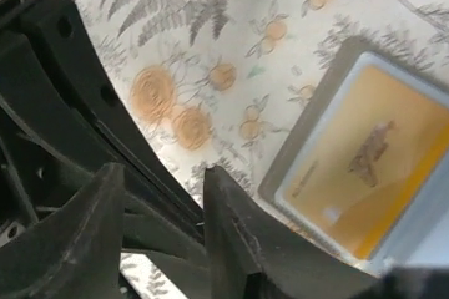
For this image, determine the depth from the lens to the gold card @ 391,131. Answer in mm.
It's about 263 millimetres away.

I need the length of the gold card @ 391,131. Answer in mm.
close to 84 millimetres

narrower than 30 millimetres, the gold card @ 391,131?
Nope

